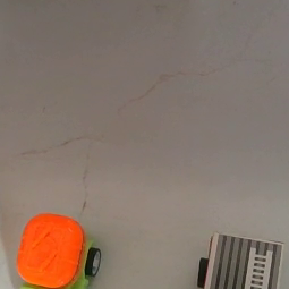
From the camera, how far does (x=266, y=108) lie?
220mm

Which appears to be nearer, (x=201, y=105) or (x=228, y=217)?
(x=228, y=217)

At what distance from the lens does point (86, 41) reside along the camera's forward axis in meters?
0.247

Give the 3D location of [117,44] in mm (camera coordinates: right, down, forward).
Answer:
(-15, -53, 244)

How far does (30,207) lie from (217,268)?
4.00 inches

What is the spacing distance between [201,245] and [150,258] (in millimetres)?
24

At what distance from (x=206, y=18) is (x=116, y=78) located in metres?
0.057

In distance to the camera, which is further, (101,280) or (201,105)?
(201,105)

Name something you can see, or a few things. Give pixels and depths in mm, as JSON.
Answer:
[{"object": "orange-topped car", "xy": [53, 266], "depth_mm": 172}, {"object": "grey-striped car", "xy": [240, 278], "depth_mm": 159}]

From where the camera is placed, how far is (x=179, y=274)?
0.198m

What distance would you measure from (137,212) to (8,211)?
66mm

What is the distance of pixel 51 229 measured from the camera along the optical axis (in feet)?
0.581

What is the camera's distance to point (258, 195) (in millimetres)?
206

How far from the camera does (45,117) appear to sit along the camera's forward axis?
0.770 ft

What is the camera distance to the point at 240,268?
161 millimetres

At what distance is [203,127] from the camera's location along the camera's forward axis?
0.221 m

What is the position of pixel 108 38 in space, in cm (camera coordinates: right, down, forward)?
(-2.0, -5.7, 24.6)
